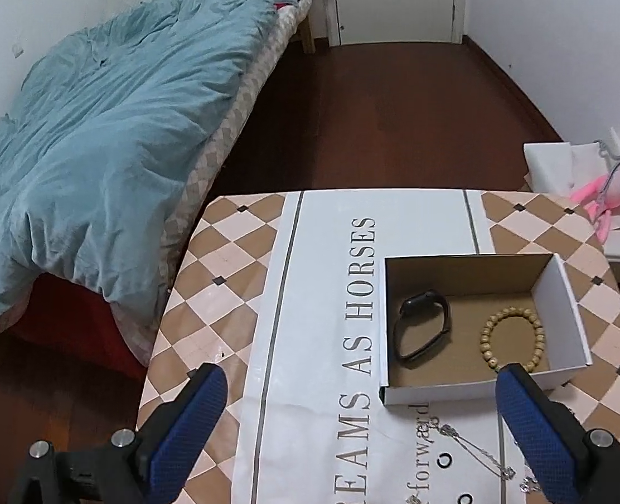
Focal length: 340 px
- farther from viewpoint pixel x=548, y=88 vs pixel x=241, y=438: pixel x=548, y=88
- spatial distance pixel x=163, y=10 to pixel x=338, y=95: 108 cm
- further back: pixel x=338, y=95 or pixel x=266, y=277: pixel x=338, y=95
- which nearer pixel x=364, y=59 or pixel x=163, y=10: pixel x=163, y=10
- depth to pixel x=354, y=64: 183 cm
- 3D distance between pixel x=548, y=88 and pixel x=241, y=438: 158 cm
